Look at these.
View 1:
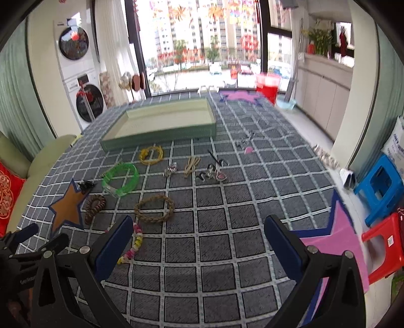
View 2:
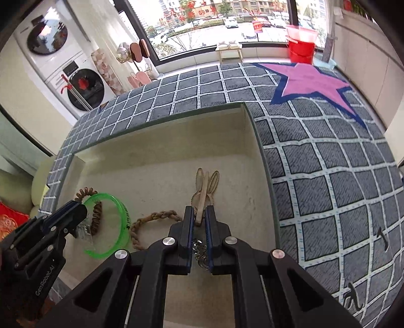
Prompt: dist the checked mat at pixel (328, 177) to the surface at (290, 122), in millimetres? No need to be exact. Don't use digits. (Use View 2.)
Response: seventy-seven millimetres

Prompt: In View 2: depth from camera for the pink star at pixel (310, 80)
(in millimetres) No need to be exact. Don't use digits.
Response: one hundred eighty millimetres

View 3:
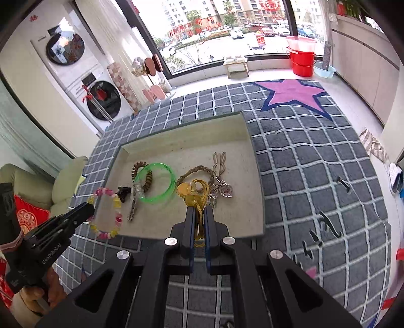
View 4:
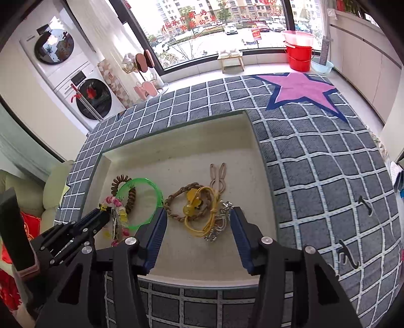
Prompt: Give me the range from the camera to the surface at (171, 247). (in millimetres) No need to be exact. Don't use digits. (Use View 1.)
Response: one hundred seventy-six millimetres

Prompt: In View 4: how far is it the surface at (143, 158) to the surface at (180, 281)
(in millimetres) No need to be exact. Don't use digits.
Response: two hundred three millimetres

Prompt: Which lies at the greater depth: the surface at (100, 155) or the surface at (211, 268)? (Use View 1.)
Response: the surface at (100, 155)

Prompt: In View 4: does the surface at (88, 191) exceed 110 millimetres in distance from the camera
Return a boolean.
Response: true

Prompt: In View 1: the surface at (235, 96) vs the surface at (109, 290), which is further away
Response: the surface at (235, 96)

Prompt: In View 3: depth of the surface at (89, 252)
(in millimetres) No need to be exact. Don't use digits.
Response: two hundred thirty-nine millimetres

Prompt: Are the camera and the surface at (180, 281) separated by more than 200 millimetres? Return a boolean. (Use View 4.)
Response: false

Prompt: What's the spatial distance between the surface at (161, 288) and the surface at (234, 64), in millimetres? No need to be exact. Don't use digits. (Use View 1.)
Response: two thousand three hundred fifty-three millimetres

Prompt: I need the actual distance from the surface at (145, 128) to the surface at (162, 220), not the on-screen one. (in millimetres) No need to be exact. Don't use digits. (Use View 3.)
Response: two hundred eighty-six millimetres

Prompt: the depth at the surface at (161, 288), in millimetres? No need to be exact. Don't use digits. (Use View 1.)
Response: one hundred forty millimetres

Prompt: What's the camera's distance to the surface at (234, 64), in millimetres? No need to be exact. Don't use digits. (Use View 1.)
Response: one thousand seven hundred forty-one millimetres

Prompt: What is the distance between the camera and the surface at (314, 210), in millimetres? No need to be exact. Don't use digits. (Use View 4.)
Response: one hundred thirty-two millimetres

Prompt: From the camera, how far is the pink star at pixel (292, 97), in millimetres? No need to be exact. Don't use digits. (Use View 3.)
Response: two hundred seventy-nine millimetres

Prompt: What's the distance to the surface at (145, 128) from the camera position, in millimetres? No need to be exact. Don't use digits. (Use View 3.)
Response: four hundred nine millimetres

